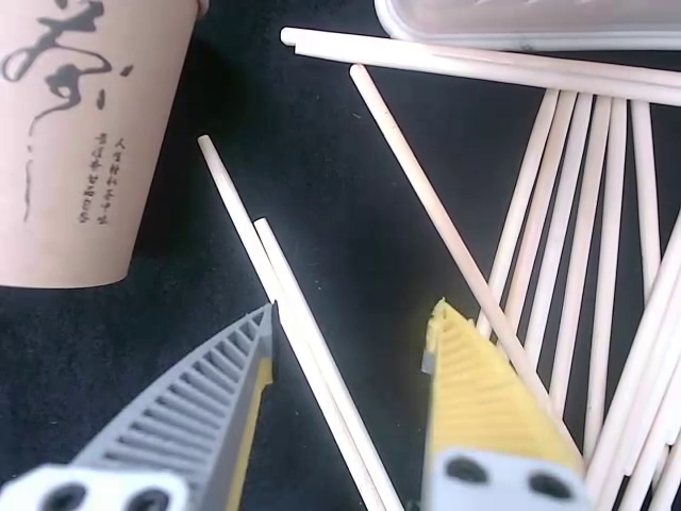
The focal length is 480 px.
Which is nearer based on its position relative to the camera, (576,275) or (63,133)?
(63,133)

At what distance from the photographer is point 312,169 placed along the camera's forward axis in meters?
0.175

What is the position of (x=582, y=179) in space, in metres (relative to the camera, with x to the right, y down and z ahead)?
(0.091, -0.025, 0.174)

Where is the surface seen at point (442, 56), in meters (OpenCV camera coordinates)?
(0.040, -0.067, 0.171)

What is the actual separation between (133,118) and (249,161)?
48 millimetres

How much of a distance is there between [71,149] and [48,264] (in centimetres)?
3.2

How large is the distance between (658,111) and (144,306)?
19.6 cm

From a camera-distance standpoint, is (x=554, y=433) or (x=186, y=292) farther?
(x=186, y=292)

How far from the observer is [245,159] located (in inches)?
6.93

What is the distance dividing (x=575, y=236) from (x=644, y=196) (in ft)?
0.093

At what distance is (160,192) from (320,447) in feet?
0.354

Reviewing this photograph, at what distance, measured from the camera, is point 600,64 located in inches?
6.62

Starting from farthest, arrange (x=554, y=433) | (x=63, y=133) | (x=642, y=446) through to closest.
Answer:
1. (x=642, y=446)
2. (x=63, y=133)
3. (x=554, y=433)

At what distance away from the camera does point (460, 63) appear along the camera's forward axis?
17.0 cm

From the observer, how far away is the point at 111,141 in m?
0.133

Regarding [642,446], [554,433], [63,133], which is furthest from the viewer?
[642,446]

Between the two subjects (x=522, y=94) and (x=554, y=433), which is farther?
(x=522, y=94)

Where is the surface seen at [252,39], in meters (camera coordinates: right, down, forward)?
(-0.028, -0.077, 0.178)

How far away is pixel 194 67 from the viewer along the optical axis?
17.8cm

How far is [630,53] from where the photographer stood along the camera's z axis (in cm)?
17.2

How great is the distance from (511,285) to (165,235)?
12.5cm

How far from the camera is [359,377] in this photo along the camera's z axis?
17.2 centimetres

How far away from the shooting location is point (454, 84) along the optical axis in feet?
0.575
